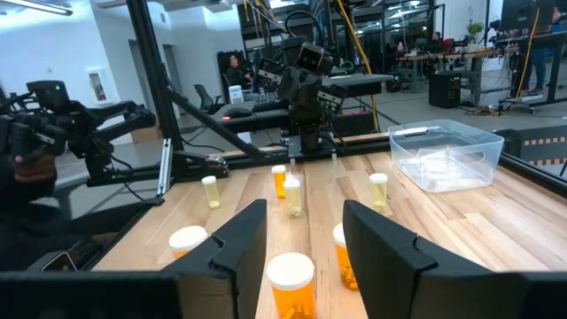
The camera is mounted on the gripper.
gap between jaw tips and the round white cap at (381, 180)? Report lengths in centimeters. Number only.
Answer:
36.4
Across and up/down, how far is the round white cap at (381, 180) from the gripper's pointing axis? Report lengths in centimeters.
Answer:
right 14.2 / down 12.9
